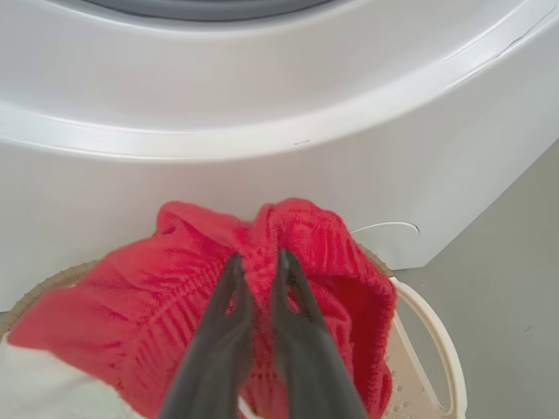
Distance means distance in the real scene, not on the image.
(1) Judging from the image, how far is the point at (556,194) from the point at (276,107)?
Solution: around 22.5 inches
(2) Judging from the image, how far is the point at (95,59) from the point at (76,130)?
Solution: around 1.8 inches
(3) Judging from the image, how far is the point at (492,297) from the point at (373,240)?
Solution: around 8.0 inches
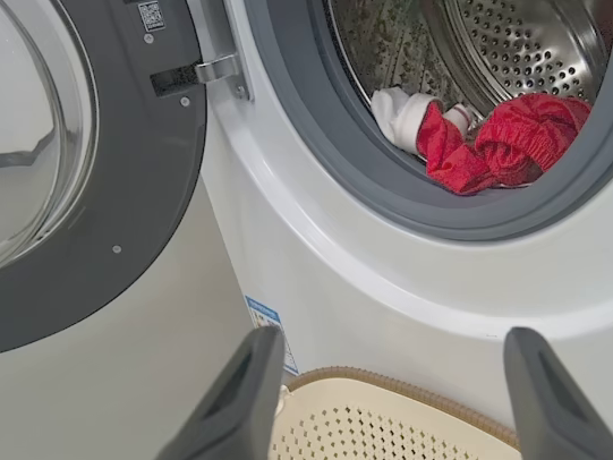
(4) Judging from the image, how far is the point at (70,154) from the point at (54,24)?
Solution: around 3.9 inches
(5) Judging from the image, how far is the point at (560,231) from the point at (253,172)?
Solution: around 11.6 inches
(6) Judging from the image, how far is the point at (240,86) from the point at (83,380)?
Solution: around 20.7 inches
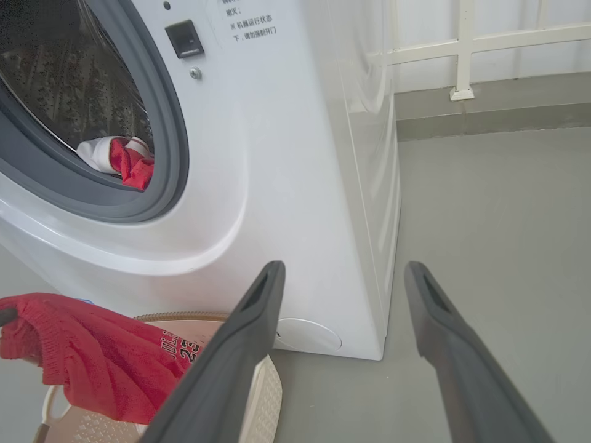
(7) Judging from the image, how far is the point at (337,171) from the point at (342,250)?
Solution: around 3.4 inches
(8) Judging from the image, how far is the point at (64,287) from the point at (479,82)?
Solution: around 48.1 inches
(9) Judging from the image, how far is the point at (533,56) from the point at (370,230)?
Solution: around 38.9 inches
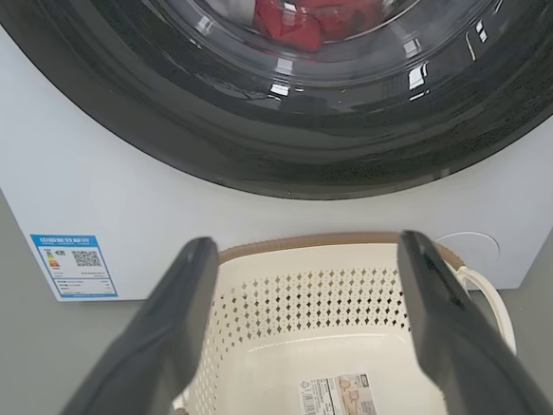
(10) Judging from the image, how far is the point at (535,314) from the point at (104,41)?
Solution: around 22.3 inches
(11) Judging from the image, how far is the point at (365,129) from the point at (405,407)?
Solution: around 12.1 inches
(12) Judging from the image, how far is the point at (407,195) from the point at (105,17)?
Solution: around 12.3 inches
